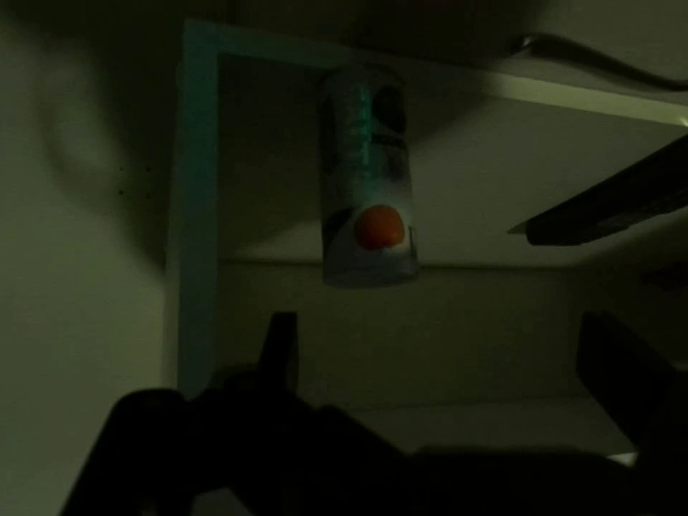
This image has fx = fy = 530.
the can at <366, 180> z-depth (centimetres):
21
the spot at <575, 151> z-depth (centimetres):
32
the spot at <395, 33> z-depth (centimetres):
22
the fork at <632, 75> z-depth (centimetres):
26
